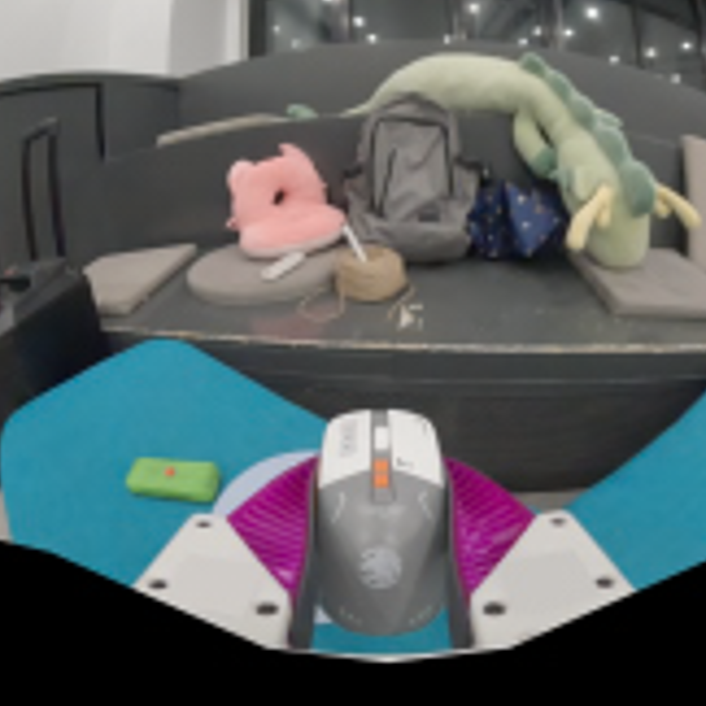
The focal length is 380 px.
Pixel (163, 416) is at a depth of 19.1 inches.
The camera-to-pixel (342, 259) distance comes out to 31.7 inches.
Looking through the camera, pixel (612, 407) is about 23.4 inches away.
